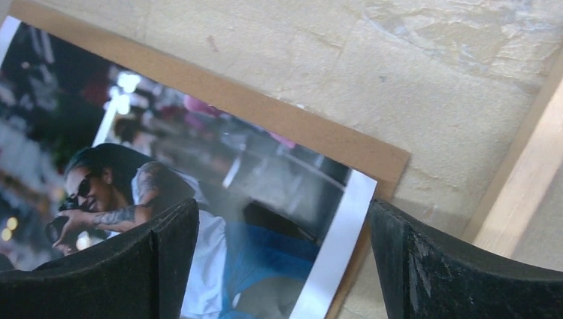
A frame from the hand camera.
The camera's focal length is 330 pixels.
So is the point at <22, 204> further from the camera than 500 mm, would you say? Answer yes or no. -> no
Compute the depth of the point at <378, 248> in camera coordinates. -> 133 mm
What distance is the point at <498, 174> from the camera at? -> 147 mm
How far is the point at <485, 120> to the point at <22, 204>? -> 295 mm
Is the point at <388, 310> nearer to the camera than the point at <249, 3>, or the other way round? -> the point at <388, 310>
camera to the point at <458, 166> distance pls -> 157 mm
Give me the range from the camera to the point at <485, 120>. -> 156 mm
